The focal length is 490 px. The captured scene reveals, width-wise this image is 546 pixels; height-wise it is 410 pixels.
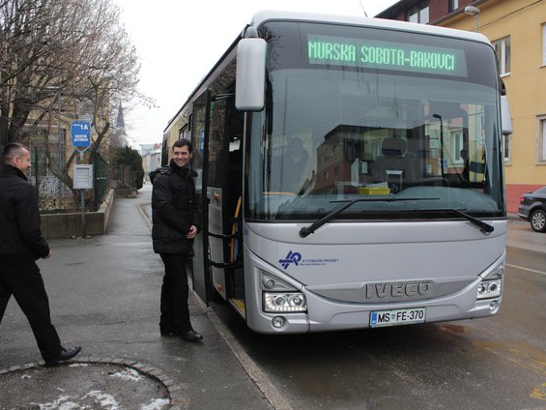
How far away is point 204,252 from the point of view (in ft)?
16.4

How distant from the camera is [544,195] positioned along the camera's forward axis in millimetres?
14995

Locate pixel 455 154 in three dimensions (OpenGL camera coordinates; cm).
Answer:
(162, 45, -440)

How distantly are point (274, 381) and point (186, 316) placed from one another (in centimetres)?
134

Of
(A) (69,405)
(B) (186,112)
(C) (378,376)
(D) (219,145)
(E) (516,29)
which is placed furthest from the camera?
(E) (516,29)

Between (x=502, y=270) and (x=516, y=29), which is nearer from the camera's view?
(x=502, y=270)

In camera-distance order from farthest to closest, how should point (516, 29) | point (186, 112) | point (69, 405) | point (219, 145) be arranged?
point (516, 29)
point (186, 112)
point (219, 145)
point (69, 405)

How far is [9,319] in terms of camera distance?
222 inches

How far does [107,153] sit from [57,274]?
1999 cm

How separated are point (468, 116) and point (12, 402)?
436 cm

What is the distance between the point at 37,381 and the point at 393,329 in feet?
11.7

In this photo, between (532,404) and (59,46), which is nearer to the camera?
(532,404)

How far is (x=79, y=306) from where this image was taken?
249 inches

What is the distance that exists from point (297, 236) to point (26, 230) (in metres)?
2.16

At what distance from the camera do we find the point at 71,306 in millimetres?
6331

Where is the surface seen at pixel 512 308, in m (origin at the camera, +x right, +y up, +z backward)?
(3.00, -1.30, -6.27)

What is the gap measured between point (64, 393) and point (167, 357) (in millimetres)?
1011

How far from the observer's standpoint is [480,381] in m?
4.03

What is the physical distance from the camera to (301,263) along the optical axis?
389cm

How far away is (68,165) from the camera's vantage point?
14.7m

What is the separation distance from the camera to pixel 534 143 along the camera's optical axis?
21369 mm

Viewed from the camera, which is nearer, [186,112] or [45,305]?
[45,305]

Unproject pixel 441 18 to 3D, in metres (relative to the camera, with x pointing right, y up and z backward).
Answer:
(9.23, 10.23, -27.26)
